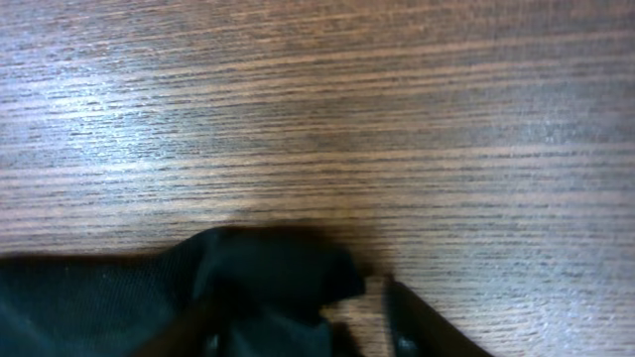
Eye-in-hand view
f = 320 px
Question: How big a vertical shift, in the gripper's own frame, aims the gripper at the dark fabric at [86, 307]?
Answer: Down 0.9 cm

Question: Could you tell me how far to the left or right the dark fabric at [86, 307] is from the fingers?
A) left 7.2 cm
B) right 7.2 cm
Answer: A

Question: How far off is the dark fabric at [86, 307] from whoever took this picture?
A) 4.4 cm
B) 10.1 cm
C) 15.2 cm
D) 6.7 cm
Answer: B

